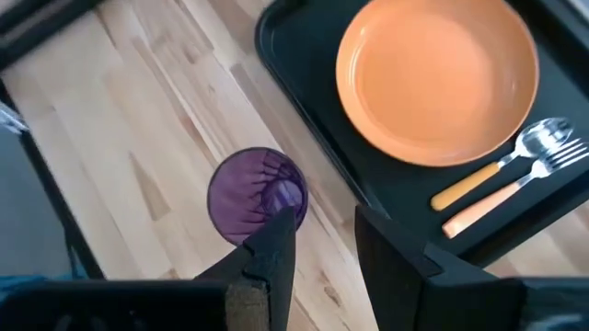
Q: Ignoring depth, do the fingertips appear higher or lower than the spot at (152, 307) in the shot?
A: higher
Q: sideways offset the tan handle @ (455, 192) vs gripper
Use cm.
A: 19.0 to the right
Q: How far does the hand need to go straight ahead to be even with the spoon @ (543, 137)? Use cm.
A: 27.3
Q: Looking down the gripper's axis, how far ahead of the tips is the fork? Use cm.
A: 26.5
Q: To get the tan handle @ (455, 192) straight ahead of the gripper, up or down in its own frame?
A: down
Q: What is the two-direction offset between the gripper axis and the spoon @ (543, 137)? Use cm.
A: 30.1 to the right and 4.3 down
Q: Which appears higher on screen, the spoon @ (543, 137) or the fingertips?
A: the spoon @ (543, 137)
